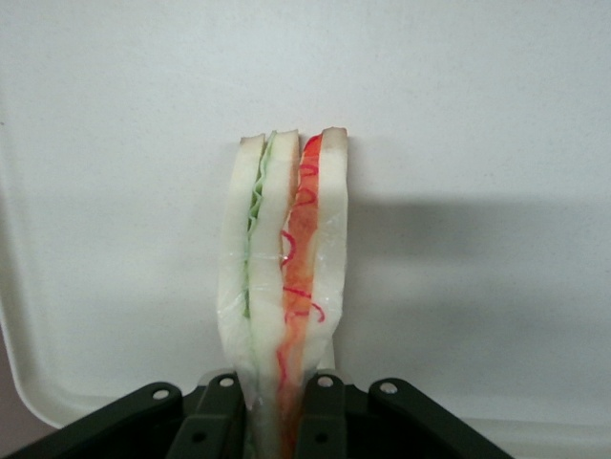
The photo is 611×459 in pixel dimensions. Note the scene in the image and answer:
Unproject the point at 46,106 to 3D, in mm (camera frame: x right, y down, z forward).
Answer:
(-137, -67, 192)

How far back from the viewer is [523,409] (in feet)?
0.700

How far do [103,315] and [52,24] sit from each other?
6.16 inches

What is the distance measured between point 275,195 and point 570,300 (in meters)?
0.167

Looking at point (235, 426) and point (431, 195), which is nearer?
point (235, 426)

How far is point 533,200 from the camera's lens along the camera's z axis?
184 millimetres

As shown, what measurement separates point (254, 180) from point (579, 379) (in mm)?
209

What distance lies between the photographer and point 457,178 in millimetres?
184

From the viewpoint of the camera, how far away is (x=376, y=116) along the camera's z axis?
180 millimetres

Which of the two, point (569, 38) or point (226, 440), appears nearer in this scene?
point (226, 440)

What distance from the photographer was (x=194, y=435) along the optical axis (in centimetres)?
8.7

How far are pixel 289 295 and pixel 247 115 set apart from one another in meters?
0.101

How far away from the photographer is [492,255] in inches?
7.57

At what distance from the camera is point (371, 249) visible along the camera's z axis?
0.197 m

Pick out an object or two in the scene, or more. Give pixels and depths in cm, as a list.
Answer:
- sandwich (284, 269): 13.2 cm

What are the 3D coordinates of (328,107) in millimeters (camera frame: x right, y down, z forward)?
(10, -62, 181)

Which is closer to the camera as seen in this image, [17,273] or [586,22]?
[586,22]

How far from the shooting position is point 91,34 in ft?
0.595
